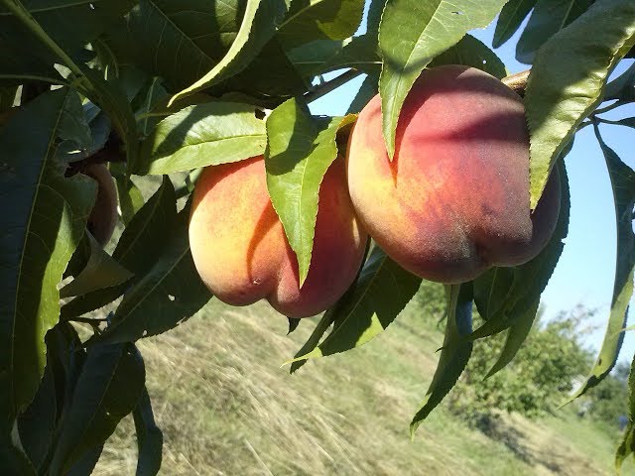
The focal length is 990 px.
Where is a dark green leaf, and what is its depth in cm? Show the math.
Pixel: (299, 173)
Opposite edges: (299, 103), (301, 286)
Apparent size = √((301 − 299)² + (286 − 103)²) = 183 px
Real size ≈ 6.7 cm
Depth = focal length × real size / apparent size = 990 × 6.7 / 183 = 36.2 cm
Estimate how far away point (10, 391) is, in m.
0.357
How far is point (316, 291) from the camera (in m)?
0.399
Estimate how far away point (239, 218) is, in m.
0.399
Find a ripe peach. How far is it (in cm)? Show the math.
Pixel: (450, 178)
Opposite edges: (415, 83), (486, 268)
Apparent size = √((486 − 415)² + (268 − 83)²) = 198 px
Real size ≈ 7.4 cm
Depth = focal length × real size / apparent size = 990 × 7.4 / 198 = 37.0 cm
